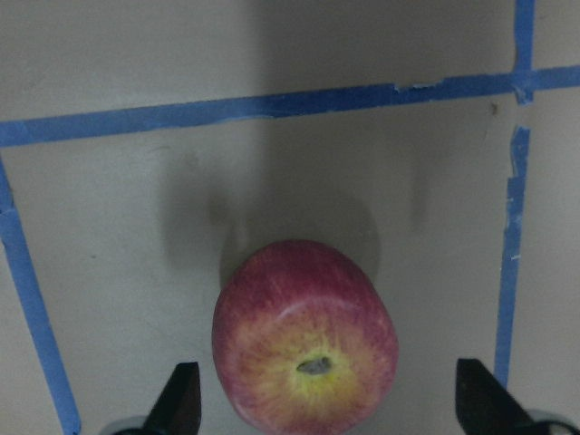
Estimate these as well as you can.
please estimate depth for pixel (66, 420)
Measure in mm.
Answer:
Relative to the camera, pixel (66, 420) sits at a depth of 214 mm.
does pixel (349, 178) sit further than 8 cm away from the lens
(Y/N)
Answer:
Y
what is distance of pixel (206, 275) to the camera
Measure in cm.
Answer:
In this image, the depth of pixel (206, 275) is roughly 20.1 cm.
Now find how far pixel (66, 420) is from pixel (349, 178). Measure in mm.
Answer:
The vector from pixel (349, 178) to pixel (66, 420) has a length of 188 mm.
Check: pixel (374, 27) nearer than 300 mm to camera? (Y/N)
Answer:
Y
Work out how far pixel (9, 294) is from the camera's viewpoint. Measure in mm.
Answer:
Along the camera's viewing axis, pixel (9, 294) is 189 mm out.
